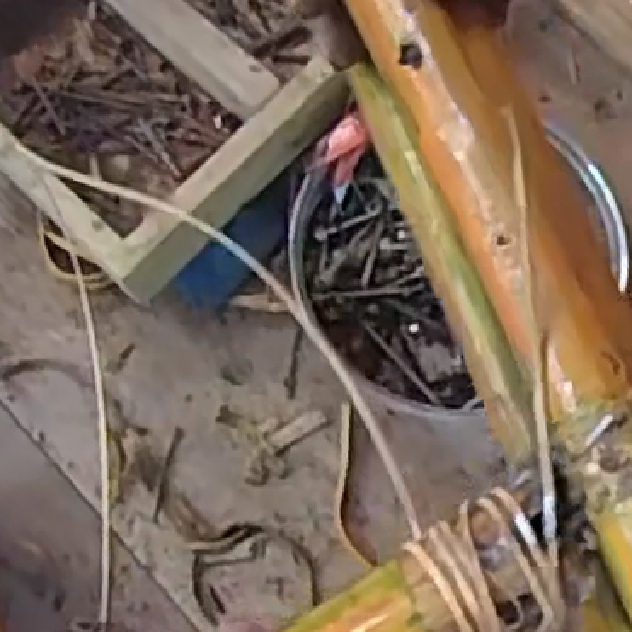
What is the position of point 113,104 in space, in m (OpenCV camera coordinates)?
(-0.115, -0.119, 0.617)

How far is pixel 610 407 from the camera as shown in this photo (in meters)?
0.238

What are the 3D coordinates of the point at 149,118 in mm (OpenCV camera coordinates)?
(-94, -111, 613)

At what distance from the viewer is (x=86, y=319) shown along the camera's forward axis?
62.0 cm

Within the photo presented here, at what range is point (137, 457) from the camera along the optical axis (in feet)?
1.994

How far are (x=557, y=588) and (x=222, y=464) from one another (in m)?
0.372

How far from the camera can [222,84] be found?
0.577m

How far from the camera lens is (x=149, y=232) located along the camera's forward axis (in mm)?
549

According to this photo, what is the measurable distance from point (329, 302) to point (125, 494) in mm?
151

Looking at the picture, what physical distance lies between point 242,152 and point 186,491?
185 mm

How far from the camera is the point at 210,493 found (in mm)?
603

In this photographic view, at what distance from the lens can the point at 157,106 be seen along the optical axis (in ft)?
2.014

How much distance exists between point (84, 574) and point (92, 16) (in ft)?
1.018

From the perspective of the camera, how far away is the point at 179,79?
0.622 m

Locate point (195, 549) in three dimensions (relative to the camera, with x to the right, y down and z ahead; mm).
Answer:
(-63, 121, 589)

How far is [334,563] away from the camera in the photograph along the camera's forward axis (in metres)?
0.604
